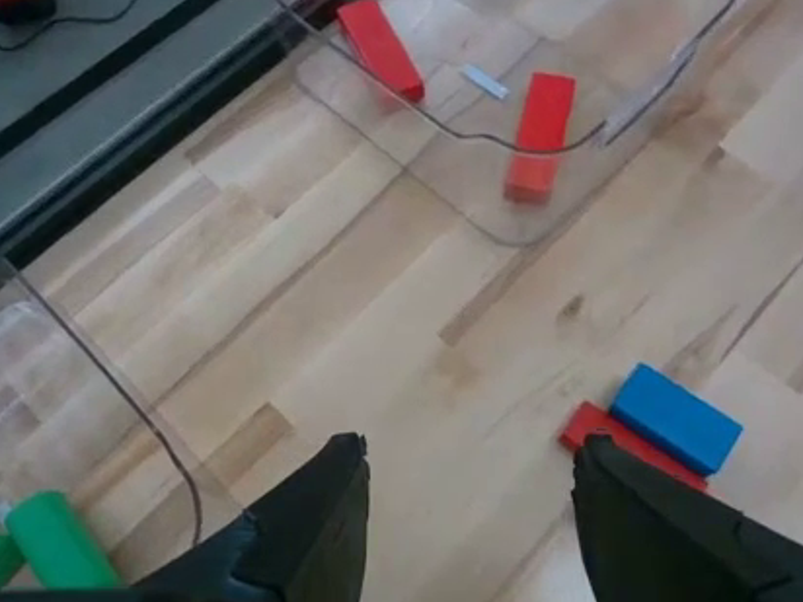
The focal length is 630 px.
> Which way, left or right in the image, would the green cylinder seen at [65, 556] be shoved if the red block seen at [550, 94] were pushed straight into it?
left
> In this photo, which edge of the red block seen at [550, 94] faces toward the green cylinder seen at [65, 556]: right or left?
left
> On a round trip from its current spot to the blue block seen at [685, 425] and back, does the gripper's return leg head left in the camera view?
yes
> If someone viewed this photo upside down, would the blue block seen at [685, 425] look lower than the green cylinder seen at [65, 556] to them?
yes
